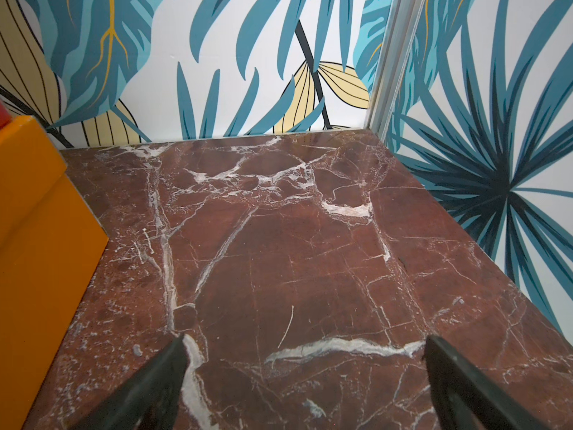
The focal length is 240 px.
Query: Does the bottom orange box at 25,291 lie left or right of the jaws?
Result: left
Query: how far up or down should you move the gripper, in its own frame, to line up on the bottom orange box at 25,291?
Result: down: 2.4 centimeters
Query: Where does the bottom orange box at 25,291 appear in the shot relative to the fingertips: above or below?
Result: above
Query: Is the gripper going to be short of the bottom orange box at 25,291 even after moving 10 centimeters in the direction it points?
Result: nope
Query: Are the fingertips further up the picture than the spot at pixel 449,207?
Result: nope
